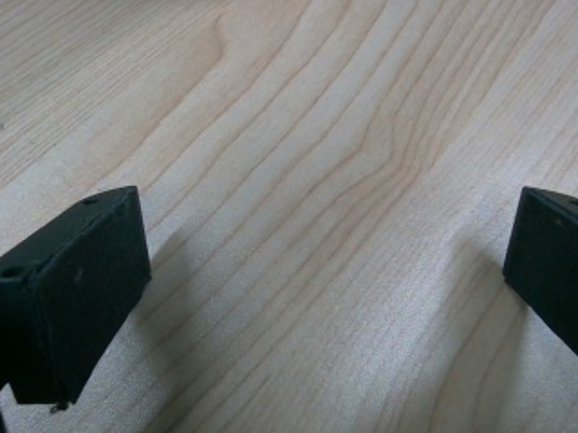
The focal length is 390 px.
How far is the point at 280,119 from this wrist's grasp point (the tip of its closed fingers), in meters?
0.035

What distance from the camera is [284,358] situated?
91mm

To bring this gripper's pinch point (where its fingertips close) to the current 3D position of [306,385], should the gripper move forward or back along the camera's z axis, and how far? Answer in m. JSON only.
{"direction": "back", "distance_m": 0.022}

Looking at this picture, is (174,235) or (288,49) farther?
(288,49)

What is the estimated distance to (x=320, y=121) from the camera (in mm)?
116

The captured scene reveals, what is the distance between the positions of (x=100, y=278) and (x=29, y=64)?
95mm

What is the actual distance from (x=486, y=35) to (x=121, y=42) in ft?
0.395

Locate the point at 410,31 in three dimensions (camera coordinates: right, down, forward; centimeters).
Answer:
(4.1, -6.2, 12.9)

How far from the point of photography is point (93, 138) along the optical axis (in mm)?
115

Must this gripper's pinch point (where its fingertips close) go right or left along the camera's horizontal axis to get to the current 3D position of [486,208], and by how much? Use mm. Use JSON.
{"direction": "right", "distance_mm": 41}

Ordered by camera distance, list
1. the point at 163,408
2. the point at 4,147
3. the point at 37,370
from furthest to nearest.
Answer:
the point at 4,147, the point at 163,408, the point at 37,370

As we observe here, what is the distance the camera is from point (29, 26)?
0.132 metres

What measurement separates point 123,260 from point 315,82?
7.8cm

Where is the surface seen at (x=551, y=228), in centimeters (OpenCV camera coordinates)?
(5.0, 0.2, 7.3)

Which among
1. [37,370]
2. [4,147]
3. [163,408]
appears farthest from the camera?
[4,147]

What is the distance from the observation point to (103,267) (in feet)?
0.232

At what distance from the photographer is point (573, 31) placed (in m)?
0.129

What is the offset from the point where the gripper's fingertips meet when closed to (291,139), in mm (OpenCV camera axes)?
(-12, -24, 2)

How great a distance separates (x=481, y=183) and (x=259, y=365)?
77 mm

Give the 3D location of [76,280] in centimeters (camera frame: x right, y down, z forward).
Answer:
(-3.4, 1.0, 6.3)

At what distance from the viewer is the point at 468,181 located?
0.353 feet

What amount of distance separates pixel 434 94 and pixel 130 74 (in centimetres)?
9.4

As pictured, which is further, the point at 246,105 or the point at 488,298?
the point at 246,105

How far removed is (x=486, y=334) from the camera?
92mm

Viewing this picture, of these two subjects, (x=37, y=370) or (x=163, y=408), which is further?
(x=163, y=408)

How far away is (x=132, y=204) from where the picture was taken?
82mm
